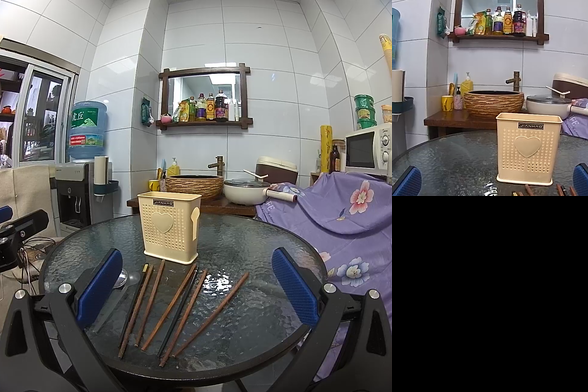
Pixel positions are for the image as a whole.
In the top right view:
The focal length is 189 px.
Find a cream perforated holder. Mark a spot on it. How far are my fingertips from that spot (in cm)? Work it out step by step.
Where the fingertips would meet: at (497, 161), depth ≈ 13.1 cm
Cream perforated holder: at (528, 147), depth ≈ 39.8 cm
Ahead = object depth - fingertip depth = 39.8 - 13.1 = 26.7 cm
Right of the fingertips ≈ 6.5 cm
Down from the fingertips ≈ 4.2 cm
Distance = sqrt(ahead^2 + right^2 + down^2) = sqrt(26.7^2 + 6.5^2 + 4.2^2) = 27.8 cm
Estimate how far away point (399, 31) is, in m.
1.017
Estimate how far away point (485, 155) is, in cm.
58.5
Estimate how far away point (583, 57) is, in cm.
138.8
